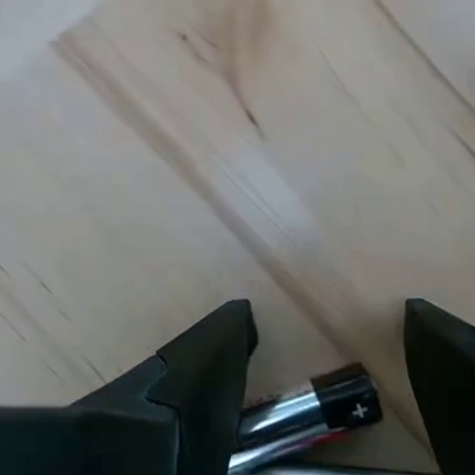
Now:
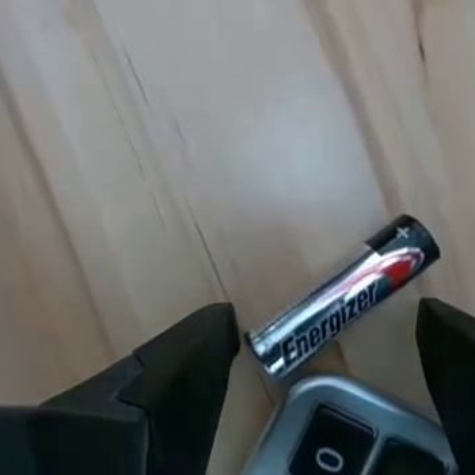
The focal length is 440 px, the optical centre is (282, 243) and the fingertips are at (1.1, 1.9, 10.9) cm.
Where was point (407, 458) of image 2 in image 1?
out of view
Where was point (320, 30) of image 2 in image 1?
[149, 132]
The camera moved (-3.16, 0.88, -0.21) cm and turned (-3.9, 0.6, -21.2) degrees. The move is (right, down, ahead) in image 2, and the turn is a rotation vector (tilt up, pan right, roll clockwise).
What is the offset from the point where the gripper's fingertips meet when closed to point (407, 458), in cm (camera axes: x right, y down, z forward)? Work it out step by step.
In image 1: out of view, so can't triangulate
Depth by eye ≈ 9.7 cm
Right of the camera = (x − centre x) × depth ÷ focal length = (407 − 282) × 9.7 ÷ 440 = 2.8 cm
Down from the camera = (y − centre y) × depth ÷ focal length = (458 − 243) × 9.7 ÷ 440 = 4.7 cm
Offset = (right, down, depth) − fingertips = (2.8, 4.7, 9.7) − (1.1, 1.9, 10.9) = (1.7, 2.8, -1.2) cm
If I closed now, would that point be between the fingertips? no
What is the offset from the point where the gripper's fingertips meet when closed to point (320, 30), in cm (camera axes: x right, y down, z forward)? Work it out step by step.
In image 1: (149, 132)
Lens distortion: small
Corrected for the turn = (149, 132) rotated by (3.9, -0.6, 21.2) degrees = (197, 57)
Shift in x = 197 − 320 = -123 px
Pixels from centre = 197 − 282 = -85 px
Depth = (focal length × move right − pixels from centre × move ahead) ÷ shift = (440 × (-3.16) − (-85) × (-0.21)) ÷ (-123) = (-1390.4 − 17.85) ÷ (-123) = -1408.25 ÷ (-123) = 11.4 cm
Right of the camera = (x − centre x) × depth ÷ focal length = (320 − 282) × 11.4 ÷ 440 = 1.0 cm
Down from the camera = (y − centre y) × depth ÷ focal length = (30 − 243) × 11.4 ÷ 440 = -5.5 cm
Offset = (right, down, depth) − fingertips = (1.0, -5.5, 11.4) − (1.1, 1.9, 10.9) = (-0.1, -7.4, 0.5) cm
If I closed now, would that point be between the fingertips? no
